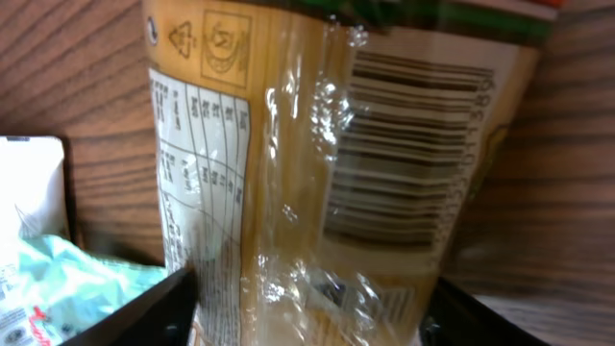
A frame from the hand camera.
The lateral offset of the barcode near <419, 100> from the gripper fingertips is 2 centimeters right.
